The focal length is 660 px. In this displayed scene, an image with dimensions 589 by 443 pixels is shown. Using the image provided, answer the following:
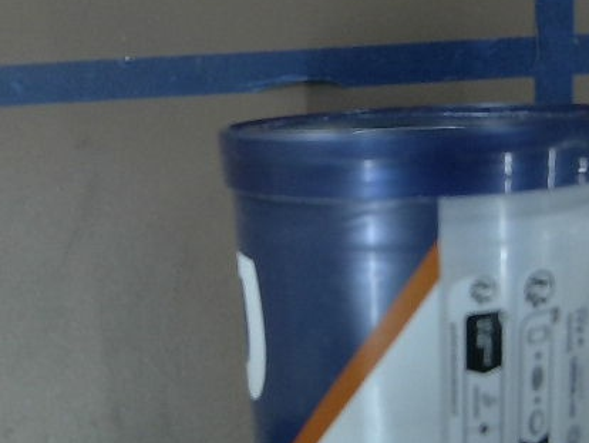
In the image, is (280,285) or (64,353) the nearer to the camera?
(280,285)

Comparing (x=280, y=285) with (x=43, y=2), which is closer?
(x=280, y=285)

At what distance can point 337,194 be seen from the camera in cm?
10.3

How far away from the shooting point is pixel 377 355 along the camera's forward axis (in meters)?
0.107

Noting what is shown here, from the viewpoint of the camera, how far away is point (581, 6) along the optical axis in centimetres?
16.3

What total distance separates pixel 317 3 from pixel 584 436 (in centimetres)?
11.6

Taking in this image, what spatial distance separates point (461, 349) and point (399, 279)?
0.016 meters

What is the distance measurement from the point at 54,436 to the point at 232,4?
12.8 centimetres

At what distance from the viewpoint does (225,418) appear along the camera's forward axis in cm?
18.8

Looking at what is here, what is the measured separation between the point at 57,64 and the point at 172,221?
4.8cm

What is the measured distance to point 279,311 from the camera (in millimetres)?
114

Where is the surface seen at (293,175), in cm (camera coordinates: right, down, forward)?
(0.0, -0.7, 10.5)

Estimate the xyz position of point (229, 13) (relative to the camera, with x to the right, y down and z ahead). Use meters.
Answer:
(-0.016, -0.052, 0.167)

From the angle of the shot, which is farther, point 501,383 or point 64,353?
point 64,353

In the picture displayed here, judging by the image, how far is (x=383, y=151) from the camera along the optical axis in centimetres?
9.9

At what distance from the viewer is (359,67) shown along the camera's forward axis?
168 millimetres

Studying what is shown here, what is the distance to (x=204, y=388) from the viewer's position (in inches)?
7.36

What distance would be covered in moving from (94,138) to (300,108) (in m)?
0.054

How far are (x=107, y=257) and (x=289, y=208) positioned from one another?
89mm

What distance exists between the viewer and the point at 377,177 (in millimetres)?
100

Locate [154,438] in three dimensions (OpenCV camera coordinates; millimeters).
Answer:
(-40, 62, 190)
